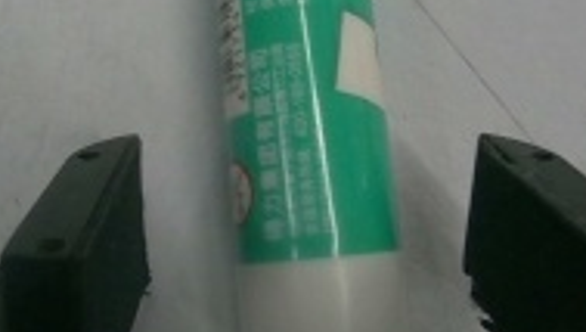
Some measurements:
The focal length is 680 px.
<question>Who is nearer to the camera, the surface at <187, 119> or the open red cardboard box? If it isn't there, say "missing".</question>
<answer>missing</answer>
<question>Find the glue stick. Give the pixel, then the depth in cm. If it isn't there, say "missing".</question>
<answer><305, 128>, 9.8 cm</answer>
